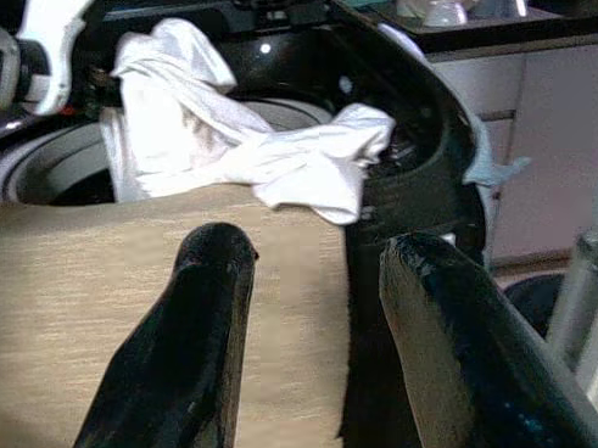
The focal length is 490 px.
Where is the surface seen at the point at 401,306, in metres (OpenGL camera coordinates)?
(0.019, -0.015, -0.092)

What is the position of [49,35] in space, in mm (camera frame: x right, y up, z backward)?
(-185, 139, -346)

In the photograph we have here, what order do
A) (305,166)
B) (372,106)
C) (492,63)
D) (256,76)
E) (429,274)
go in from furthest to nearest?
(492,63), (256,76), (372,106), (305,166), (429,274)

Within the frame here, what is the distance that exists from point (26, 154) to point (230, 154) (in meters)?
0.421

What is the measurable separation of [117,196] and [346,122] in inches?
8.60

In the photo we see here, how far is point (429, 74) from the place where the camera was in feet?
1.193

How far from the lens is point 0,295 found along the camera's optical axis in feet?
1.128

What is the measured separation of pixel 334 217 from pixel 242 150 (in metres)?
0.103

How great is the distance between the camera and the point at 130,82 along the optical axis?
0.390 meters

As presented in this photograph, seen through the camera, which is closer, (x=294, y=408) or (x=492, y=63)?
(x=294, y=408)

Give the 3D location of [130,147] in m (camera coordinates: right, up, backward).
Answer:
(-0.146, 0.066, -0.416)

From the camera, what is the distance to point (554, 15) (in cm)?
89.2

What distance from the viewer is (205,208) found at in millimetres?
345

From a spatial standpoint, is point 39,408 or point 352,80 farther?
point 352,80

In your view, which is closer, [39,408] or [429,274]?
[429,274]

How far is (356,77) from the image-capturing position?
0.519 m

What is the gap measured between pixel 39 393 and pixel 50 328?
6.7cm

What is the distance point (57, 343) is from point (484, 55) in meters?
0.861

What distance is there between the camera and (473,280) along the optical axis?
7.6 cm

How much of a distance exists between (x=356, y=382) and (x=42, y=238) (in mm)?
268

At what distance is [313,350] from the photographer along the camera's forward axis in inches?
15.41

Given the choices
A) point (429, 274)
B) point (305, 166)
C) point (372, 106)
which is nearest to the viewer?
point (429, 274)

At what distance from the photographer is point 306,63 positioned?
2.094 ft
